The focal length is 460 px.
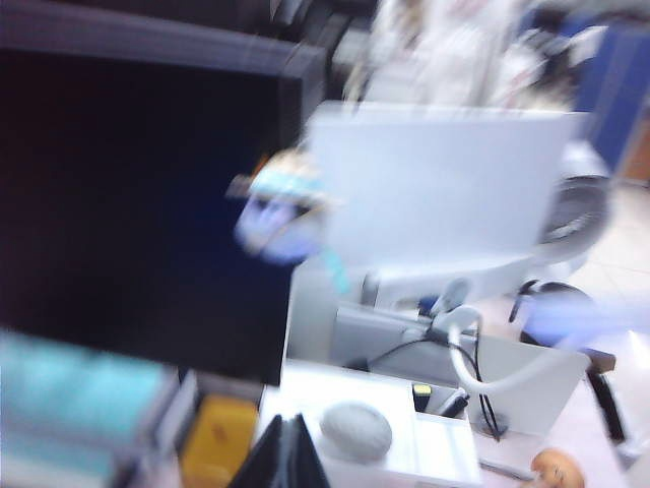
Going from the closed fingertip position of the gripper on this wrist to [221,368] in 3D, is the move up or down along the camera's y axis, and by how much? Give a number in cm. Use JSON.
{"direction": "down", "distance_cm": 8.1}

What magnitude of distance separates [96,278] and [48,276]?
46mm

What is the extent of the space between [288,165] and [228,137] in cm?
6.8

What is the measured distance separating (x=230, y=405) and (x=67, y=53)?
1.178 ft

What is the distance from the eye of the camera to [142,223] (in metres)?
0.369

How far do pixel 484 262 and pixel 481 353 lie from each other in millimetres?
191

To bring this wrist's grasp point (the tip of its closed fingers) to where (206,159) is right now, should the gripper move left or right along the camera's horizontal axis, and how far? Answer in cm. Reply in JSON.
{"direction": "left", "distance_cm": 8.2}

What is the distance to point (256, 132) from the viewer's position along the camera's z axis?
0.326 metres

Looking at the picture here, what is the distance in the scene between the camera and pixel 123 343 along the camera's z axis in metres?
0.435

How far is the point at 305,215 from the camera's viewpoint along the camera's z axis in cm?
28.3

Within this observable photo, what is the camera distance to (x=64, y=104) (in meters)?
0.338

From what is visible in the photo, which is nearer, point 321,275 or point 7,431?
point 7,431

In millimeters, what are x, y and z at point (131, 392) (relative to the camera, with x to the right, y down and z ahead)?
(-226, 171, 527)

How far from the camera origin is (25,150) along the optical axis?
1.171 feet

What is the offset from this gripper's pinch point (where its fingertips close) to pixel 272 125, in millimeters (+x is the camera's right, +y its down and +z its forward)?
(-32, -119, 227)

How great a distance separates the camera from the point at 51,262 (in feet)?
1.309

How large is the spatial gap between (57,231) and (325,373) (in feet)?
1.080

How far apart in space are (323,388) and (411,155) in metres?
0.310

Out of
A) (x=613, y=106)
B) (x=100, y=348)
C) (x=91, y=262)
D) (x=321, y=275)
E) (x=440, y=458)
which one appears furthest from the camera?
(x=613, y=106)

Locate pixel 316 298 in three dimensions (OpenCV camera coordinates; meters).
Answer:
(-0.020, 0.076, 0.624)

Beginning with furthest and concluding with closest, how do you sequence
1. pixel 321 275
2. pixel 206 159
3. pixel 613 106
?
pixel 613 106 > pixel 321 275 > pixel 206 159

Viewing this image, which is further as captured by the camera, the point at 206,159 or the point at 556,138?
the point at 556,138

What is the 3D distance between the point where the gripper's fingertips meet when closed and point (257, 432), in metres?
0.412

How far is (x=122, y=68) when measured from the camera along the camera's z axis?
323 mm

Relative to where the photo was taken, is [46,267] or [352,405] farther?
[352,405]

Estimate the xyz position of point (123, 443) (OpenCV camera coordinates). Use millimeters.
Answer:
(-210, 204, 471)

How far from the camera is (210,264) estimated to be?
378 millimetres
